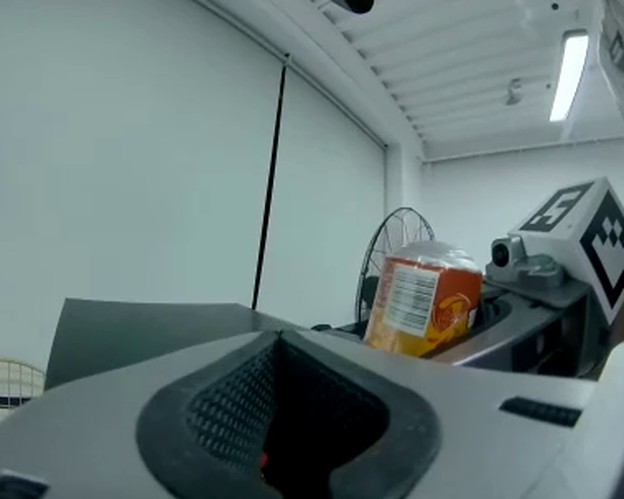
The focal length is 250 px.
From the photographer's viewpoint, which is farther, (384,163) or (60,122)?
(384,163)

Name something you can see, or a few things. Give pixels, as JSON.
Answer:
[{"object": "drink", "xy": [419, 298]}]

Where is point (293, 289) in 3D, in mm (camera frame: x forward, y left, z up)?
(1675, 119, -268)

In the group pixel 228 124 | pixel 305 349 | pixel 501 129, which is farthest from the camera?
pixel 501 129

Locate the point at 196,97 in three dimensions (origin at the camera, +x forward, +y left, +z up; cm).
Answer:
(102.5, 57.4, 76.5)

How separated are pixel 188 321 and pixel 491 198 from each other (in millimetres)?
3821

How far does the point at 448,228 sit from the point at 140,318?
3736mm

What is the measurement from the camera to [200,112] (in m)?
1.050

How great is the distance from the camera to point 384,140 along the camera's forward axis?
2811 mm

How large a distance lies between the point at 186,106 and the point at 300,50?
1.025m

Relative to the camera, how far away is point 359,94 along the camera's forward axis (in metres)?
1.978

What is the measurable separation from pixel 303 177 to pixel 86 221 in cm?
133.8

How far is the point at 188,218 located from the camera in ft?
3.507

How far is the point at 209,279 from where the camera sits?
1.183 m

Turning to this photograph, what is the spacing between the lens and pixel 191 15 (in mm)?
909

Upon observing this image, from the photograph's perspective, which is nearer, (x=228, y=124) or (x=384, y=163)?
(x=228, y=124)

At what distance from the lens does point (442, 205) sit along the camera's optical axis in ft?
11.186

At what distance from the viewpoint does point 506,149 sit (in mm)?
2747
